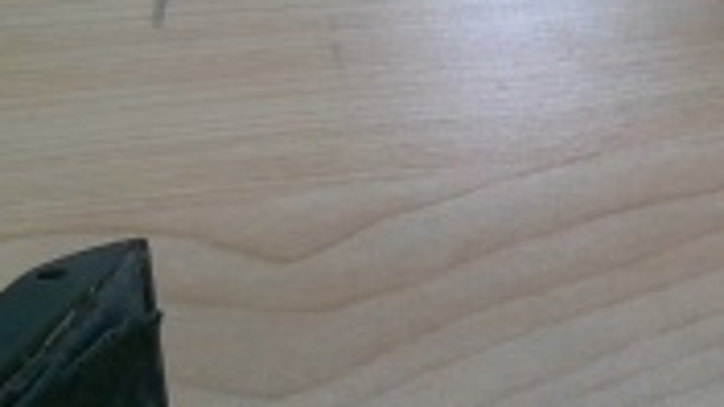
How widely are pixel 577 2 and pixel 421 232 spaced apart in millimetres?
73

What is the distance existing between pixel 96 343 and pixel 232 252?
0.224 ft

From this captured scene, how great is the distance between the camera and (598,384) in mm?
126

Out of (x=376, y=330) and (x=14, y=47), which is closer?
(x=376, y=330)

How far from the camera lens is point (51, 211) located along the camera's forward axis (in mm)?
156

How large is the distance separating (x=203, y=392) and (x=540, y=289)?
0.175 feet

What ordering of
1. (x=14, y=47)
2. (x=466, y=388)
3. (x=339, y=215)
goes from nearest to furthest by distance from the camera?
(x=466, y=388) → (x=339, y=215) → (x=14, y=47)

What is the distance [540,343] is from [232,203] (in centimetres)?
5.7

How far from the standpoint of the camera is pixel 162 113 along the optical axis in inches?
6.72

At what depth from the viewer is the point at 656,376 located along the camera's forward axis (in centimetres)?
12.7

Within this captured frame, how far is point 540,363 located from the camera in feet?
0.42

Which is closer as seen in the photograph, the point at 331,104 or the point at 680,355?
the point at 680,355

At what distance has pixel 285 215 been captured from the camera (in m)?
0.15

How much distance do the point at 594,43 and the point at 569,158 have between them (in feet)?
0.11

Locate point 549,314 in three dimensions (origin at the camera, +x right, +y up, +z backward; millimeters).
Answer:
(29, -17, -135)

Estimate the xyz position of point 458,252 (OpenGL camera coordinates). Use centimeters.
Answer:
(1.6, -0.8, -14.4)

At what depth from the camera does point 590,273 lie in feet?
0.46

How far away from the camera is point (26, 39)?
0.615 feet

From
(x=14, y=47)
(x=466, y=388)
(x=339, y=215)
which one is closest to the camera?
(x=466, y=388)

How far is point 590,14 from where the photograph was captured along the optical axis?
0.19m

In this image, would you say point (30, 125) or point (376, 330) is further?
point (30, 125)

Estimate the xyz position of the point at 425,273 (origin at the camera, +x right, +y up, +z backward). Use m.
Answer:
(0.010, -0.011, -0.142)
